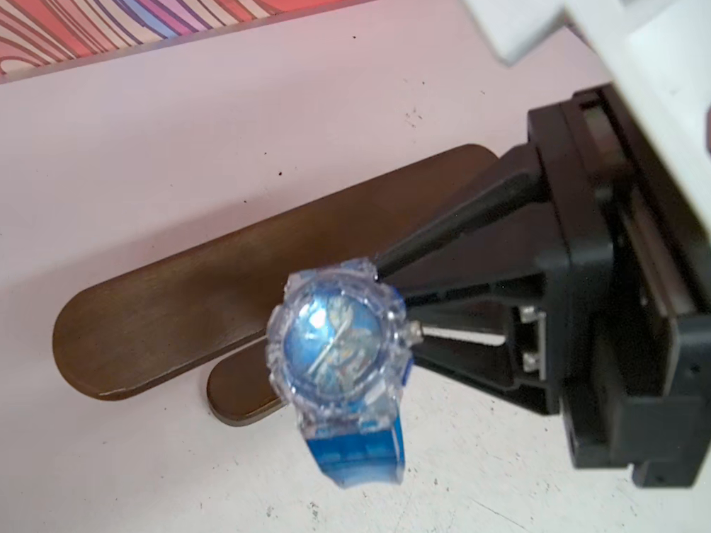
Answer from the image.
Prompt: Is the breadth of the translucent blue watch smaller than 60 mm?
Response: yes

